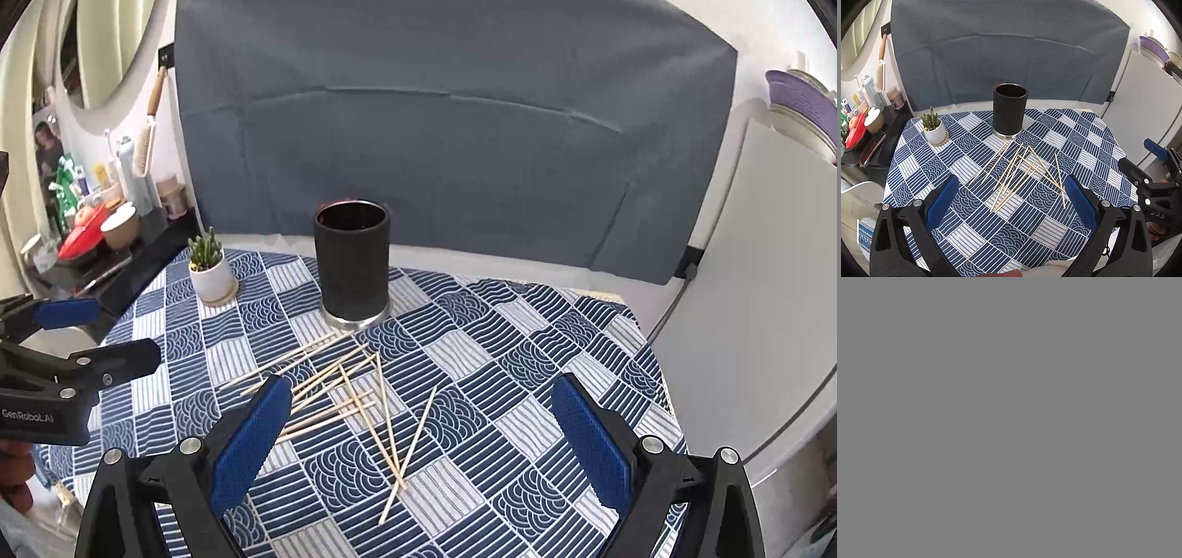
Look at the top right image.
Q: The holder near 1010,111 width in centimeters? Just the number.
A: 9.8
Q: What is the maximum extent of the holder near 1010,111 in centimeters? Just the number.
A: 19.6
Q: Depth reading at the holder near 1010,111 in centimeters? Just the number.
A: 37.8
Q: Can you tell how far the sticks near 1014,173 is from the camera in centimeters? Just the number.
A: 37.1
